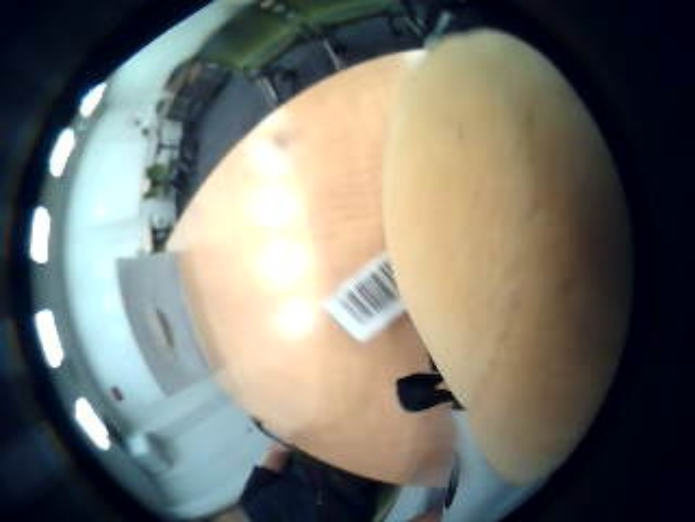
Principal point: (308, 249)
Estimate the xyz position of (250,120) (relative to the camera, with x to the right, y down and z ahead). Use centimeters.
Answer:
(-57.0, -127.4, 134.5)

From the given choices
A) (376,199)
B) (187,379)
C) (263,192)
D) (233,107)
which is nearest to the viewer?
(376,199)

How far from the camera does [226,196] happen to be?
191 mm

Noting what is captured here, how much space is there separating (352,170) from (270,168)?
0.258 feet

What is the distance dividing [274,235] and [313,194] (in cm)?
5.2

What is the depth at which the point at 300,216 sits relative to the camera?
5.12 inches

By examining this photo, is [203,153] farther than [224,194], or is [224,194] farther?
[203,153]

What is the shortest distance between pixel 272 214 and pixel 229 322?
7.38 inches

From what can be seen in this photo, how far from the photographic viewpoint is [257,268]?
16.9 cm

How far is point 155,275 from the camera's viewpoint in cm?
28.7

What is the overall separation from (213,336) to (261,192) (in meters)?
0.294

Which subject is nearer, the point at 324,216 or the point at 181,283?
the point at 324,216

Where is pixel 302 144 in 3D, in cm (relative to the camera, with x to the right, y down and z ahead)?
(-0.5, -8.4, 12.0)

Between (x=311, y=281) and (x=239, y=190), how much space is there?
0.128 m

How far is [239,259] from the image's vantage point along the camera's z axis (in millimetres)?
187

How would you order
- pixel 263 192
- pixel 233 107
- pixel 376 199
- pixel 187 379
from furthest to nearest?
pixel 233 107 → pixel 187 379 → pixel 263 192 → pixel 376 199

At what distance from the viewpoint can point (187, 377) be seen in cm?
28.7

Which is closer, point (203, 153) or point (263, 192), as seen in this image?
point (263, 192)

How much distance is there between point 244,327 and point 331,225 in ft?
0.592

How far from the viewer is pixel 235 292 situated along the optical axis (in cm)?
20.3

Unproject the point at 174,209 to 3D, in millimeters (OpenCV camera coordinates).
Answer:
(-2365, -707, 2428)

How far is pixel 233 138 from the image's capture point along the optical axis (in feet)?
4.965

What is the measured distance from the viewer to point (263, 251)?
0.523 feet
